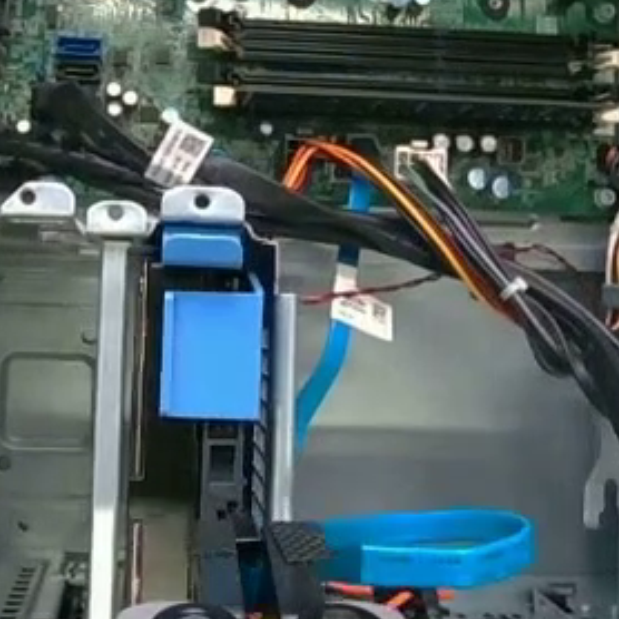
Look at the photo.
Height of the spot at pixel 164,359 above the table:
16 centimetres.
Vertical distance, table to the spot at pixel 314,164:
4 centimetres.
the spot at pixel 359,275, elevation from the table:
6 centimetres.
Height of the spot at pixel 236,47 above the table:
3 centimetres.
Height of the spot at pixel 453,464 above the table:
0 centimetres.
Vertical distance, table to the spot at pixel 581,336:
8 centimetres.
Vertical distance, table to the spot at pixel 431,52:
3 centimetres.
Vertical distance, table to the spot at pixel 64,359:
0 centimetres.
